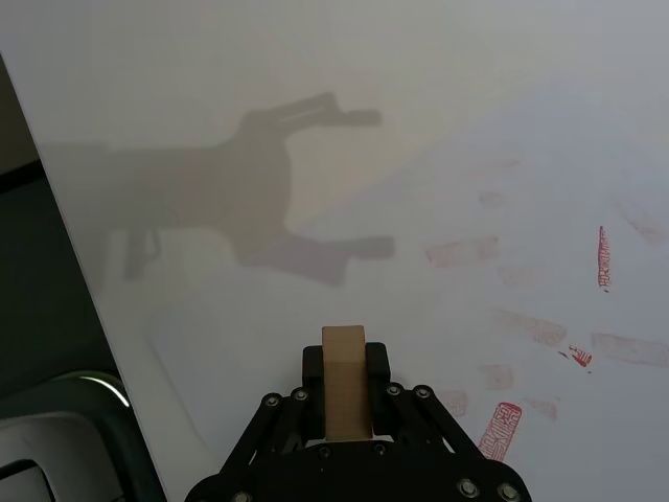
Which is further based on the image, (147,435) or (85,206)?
(85,206)

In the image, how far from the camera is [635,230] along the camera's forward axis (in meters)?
0.24

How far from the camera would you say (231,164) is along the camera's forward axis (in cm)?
25.1

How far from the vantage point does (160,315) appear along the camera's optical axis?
8.77 inches

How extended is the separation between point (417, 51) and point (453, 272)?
156mm

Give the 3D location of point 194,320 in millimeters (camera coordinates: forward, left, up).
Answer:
(222, 74, -37)

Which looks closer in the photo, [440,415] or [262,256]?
[440,415]

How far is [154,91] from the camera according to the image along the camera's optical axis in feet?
0.88

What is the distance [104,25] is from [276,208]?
0.622 feet

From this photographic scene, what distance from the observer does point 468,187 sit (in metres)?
0.25

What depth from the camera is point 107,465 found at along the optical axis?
546 millimetres

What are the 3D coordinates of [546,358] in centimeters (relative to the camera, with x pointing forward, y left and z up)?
(21.5, -11.2, -5.6)

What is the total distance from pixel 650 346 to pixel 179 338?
0.823 feet

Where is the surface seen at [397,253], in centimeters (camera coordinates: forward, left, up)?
(23.4, -3.7, -0.1)

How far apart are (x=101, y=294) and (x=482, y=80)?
269mm

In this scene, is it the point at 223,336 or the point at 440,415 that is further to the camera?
the point at 223,336

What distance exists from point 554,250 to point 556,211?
0.03 m

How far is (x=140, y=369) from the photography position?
0.21 m

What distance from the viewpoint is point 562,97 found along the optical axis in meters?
0.27

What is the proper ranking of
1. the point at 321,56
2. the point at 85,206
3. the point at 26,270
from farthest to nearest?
1. the point at 26,270
2. the point at 321,56
3. the point at 85,206

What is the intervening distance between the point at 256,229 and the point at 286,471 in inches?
5.94

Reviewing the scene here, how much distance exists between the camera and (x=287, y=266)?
231 millimetres

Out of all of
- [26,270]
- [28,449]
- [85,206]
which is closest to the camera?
[85,206]
